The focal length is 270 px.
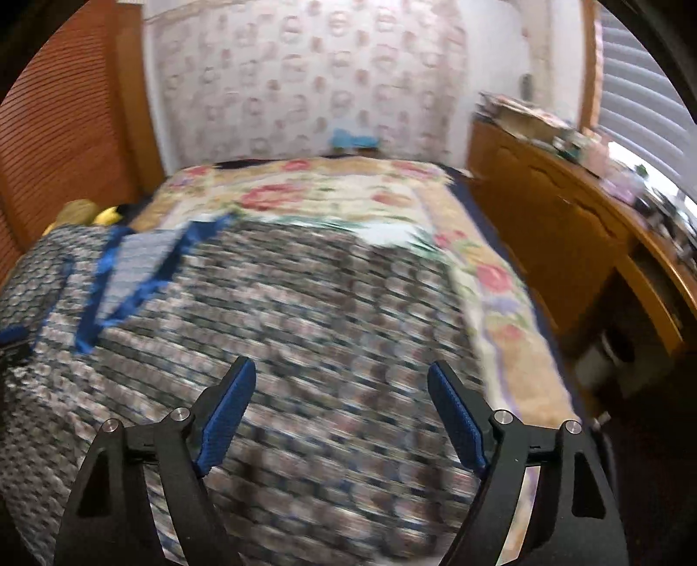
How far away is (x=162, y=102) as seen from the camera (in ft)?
4.485

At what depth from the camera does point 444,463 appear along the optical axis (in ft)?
0.392

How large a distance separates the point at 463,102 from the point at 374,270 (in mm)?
2001

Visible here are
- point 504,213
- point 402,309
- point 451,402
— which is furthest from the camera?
point 504,213

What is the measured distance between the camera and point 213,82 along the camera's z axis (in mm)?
1340

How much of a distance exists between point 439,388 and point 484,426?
3.1 cm

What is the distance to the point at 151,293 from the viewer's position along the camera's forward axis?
0.217m

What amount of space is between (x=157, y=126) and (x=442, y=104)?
2203mm

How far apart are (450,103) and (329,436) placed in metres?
2.062

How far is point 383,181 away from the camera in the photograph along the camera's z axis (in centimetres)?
104.8

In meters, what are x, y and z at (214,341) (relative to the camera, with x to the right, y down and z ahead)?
(-0.091, 0.038, 0.176)

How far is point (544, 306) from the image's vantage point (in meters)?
1.008

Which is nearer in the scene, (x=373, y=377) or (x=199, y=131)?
(x=373, y=377)

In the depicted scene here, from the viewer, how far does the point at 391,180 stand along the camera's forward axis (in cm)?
104.7

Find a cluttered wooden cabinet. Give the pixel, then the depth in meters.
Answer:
(545, 218), 0.953 meters

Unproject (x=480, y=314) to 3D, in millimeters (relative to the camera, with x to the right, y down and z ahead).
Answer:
(303, 56, 530)

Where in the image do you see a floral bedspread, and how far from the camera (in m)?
[327, 196], 0.947 m

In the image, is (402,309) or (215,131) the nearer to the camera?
(402,309)

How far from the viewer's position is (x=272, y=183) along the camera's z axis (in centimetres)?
105.1
